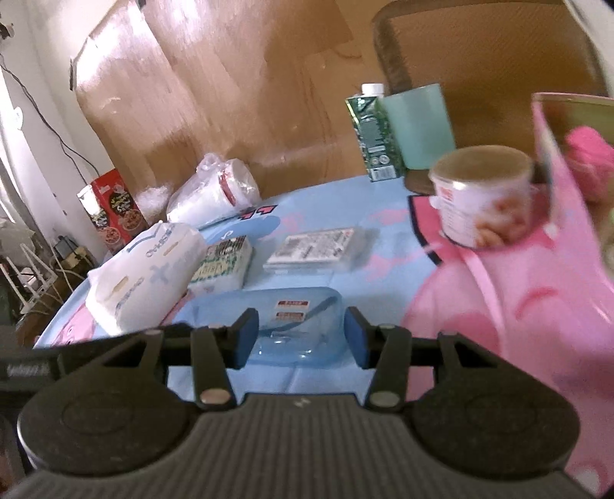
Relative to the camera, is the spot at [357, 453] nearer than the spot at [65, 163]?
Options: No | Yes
Yes
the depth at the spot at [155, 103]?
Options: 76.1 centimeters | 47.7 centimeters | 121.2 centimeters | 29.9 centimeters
47.7 centimeters
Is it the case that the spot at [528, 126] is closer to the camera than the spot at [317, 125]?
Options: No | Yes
Yes
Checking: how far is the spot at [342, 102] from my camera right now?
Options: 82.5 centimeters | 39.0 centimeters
39.0 centimeters
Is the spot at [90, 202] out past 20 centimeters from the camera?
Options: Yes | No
Yes
